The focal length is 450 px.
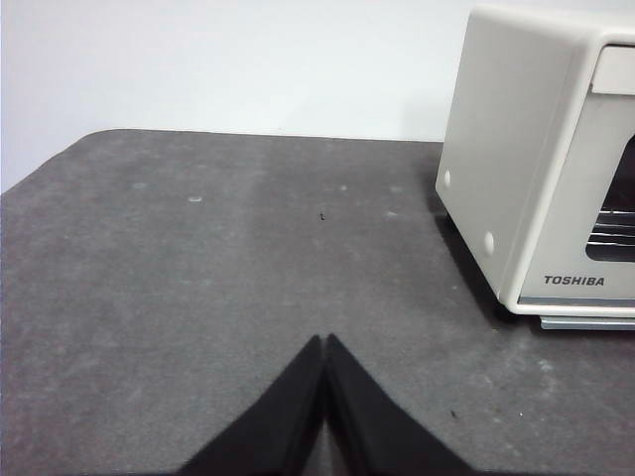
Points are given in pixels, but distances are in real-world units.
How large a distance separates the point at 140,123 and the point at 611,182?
664 mm

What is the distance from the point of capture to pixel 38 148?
73.6 centimetres

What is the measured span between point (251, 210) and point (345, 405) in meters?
0.420

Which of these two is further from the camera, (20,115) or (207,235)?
(20,115)

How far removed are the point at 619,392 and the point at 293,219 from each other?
1.030 ft

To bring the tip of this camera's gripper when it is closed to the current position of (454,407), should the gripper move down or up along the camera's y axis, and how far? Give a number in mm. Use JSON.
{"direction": "down", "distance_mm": 72}

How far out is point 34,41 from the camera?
655 mm

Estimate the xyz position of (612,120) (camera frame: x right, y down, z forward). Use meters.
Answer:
(0.156, -0.064, 0.245)

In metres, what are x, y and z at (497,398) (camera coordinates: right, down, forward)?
(0.107, 0.099, 0.281)

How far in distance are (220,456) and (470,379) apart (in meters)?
0.255

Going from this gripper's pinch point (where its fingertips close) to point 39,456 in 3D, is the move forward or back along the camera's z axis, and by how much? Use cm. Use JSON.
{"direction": "forward", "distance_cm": 11.0}

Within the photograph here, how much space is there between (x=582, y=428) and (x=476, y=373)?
0.213 ft

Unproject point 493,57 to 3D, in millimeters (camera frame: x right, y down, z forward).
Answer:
(125, -135, 335)

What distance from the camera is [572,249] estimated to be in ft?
0.952

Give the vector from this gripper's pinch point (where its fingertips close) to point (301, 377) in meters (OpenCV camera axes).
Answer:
(-0.006, 0.000, -0.028)

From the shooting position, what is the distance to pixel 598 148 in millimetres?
254

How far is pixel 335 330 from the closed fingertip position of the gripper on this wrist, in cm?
20.8

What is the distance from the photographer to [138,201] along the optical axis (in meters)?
0.495

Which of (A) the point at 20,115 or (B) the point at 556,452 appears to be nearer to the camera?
(B) the point at 556,452

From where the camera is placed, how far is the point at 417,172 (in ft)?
2.016

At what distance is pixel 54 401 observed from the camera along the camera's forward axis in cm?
26.4

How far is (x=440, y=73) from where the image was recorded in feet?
2.257

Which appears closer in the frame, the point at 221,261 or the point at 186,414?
the point at 186,414

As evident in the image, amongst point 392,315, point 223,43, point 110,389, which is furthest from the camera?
point 223,43

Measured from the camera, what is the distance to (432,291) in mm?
376

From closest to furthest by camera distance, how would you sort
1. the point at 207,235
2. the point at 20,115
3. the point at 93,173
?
1. the point at 207,235
2. the point at 93,173
3. the point at 20,115

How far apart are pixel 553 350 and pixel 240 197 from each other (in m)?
0.349
